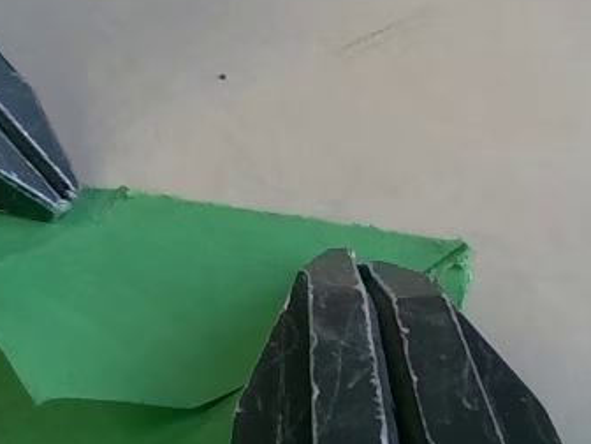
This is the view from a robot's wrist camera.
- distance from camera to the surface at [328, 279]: 82 millimeters
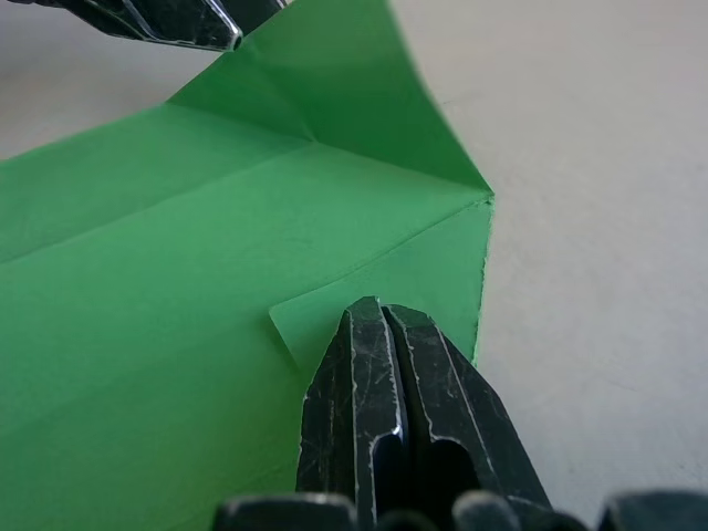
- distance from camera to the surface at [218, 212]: 130 millimeters
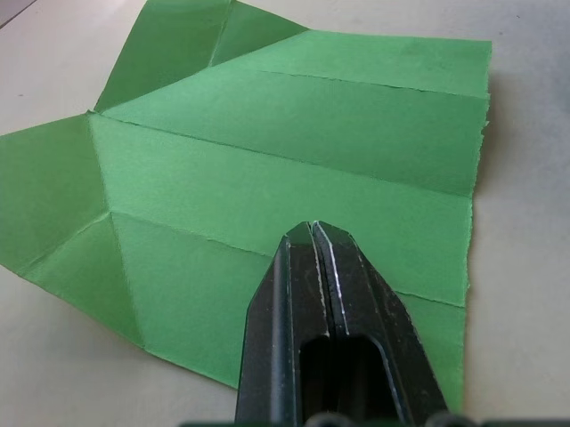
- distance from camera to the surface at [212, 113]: 139 millimeters
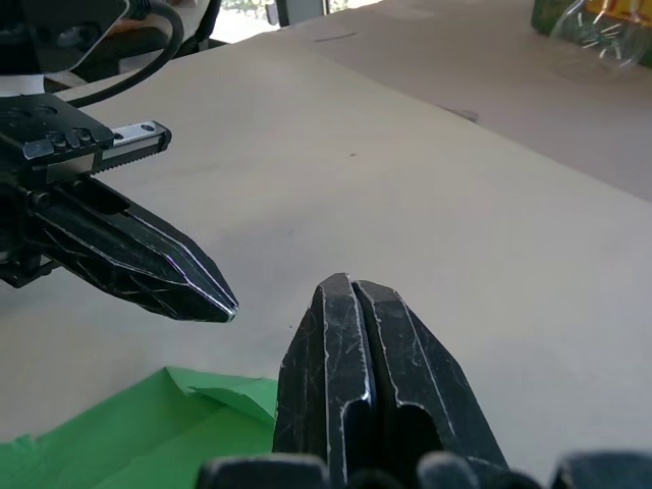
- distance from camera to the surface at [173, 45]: 204 millimeters
